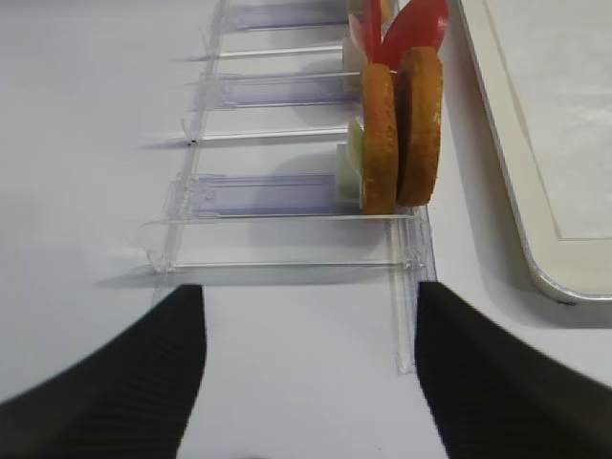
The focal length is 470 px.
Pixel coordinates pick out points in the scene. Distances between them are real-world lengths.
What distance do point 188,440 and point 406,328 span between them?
0.140 metres

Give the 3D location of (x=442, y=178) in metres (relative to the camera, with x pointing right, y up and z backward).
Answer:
(0.100, 0.022, -0.348)

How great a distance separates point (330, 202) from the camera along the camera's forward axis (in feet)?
1.126

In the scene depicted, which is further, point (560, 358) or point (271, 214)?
point (271, 214)

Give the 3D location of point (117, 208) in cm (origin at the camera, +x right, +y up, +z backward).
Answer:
(-14.4, -0.1, -35.6)

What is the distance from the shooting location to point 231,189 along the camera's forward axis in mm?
357

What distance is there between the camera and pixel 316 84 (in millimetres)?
417

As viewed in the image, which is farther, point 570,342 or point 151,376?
point 570,342

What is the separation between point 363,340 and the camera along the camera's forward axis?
0.283m

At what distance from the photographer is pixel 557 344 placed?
0.896 feet

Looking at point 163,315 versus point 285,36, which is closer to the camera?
point 163,315

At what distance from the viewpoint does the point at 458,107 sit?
38.6 centimetres

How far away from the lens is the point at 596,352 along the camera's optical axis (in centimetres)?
26.9

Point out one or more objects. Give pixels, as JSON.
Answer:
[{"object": "clear plastic rack", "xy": [288, 205]}]

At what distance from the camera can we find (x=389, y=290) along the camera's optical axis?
0.987 ft

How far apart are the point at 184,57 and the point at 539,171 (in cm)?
32.9

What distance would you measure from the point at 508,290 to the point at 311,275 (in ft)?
0.407

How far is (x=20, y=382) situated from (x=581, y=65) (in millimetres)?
477
